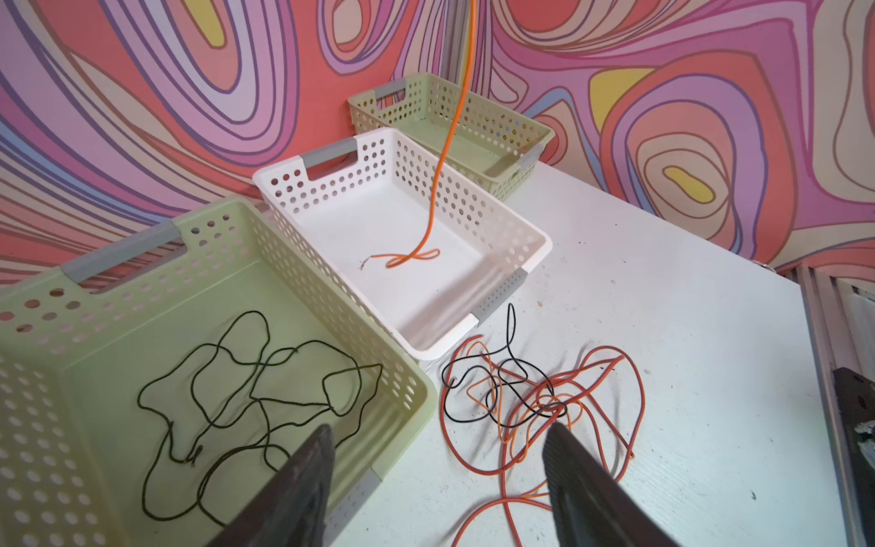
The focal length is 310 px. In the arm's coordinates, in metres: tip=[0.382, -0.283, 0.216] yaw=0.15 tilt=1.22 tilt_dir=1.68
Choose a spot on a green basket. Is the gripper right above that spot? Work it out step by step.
Green basket: at (86, 346)
Spot straight below the gripper: (408, 526)
Gap right in the picture ≈ -0.303 m
Gap up in the picture ≈ 0.122 m
Picture right, in the arm's axes = (cos(yaw), sin(yaw)) = (cos(0.15), sin(0.15)) = (0.989, 0.149)
Picture up, in the arm's axes = (-sin(yaw), cos(yaw)) = (-0.149, 0.989)
Move = gap right × picture right + gap up × picture up = -0.303 × (0.989, 0.149) + 0.122 × (-0.149, 0.989) = (-0.318, 0.076) m
Target = tip + move = (0.382, -0.283) + (-0.318, 0.076) = (0.064, -0.207) m
Length of the move = √((-0.318)² + 0.076²) = 0.327 m
Lined up (within 0.02 m)? 0.327 ≥ 0.02, so no
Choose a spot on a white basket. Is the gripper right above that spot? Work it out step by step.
White basket: at (351, 215)
Spot straight below the gripper: (408, 526)
Gap right in the picture ≈ -0.104 m
Gap up in the picture ≈ 0.332 m
Picture right, in the arm's axes = (cos(yaw), sin(yaw)) = (cos(0.15), sin(0.15)) = (0.989, 0.149)
Picture up, in the arm's axes = (-sin(yaw), cos(yaw)) = (-0.149, 0.989)
Move = gap right × picture right + gap up × picture up = -0.104 × (0.989, 0.149) + 0.332 × (-0.149, 0.989) = (-0.152, 0.313) m
Target = tip + move = (0.382, -0.283) + (-0.152, 0.313) = (0.230, 0.030) m
Length of the move = √((-0.152)² + 0.313²) = 0.348 m
Lined up (within 0.02 m)? 0.348 ≥ 0.02, so no
